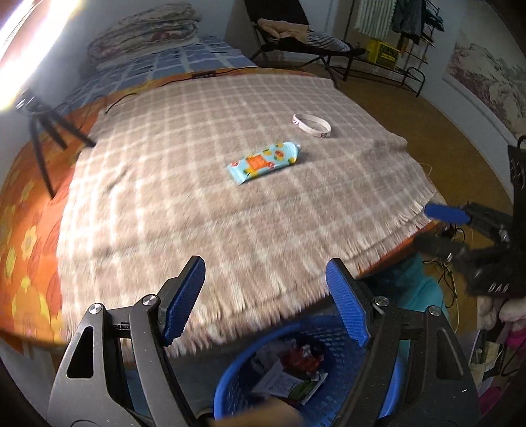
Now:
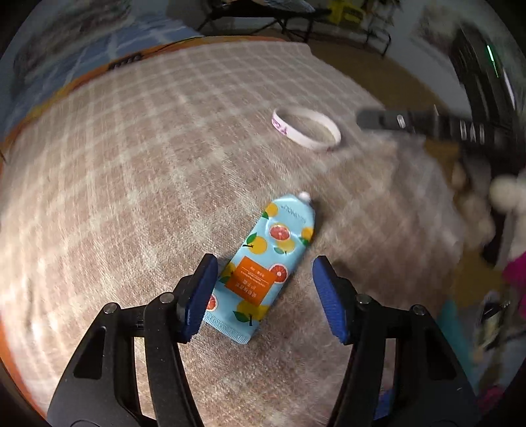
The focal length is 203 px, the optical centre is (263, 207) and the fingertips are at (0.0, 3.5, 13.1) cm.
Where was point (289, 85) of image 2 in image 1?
[309, 105]
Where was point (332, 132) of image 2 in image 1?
[326, 128]
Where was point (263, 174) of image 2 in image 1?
[282, 139]
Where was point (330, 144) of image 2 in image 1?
[322, 132]
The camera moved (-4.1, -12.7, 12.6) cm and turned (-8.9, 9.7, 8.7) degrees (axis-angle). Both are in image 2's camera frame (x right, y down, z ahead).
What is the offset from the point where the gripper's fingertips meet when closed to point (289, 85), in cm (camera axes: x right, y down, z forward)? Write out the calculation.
In image 1: (309, 105)
Lens distortion: significant, but it mostly cancels in the depth
Without the rotation = (309, 105) rotated by (8.9, -9.7, -8.7) degrees = (257, 60)
Parallax in x = 257 - 289 = -32 px
Pixels from centre = 257 - 263 = -6 px
Depth = (focal length · move right - pixels from centre · move ahead) / parallax = (203 · (-4.1) - (-6) · 12.6) / (-32) = (-832.3 - (-75.6)) / (-32) = -756.7 / (-32) = 23.6 cm
Right of the camera ≈ 3.4 cm
Down from the camera ≈ -16.4 cm
From the fingertips = (right, down, depth) - fingertips = (3.4, -16.4, 23.6) - (0.0, 3.5, 13.1) = (3.4, -19.9, 10.5) cm
Is that point where the fingertips would close? no
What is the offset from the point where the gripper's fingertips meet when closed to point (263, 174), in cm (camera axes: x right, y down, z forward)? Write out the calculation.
In image 1: (282, 139)
Lens distortion: too large to triangulate
Depth ≈ 16.1 cm
Right of the camera = (x - centre x) · depth / focal length = (263 - 263) · 16.1 / 203 = 0.0 cm
Down from the camera = (y - centre y) · depth / focal length = (174 - 207) · 16.1 / 203 = -2.6 cm
From the fingertips = (right, down, depth) - fingertips = (0.0, -2.6, 16.1) - (0.0, 3.5, 13.1) = (0.0, -6.1, 3.0) cm
Is that point where the fingertips would close? no
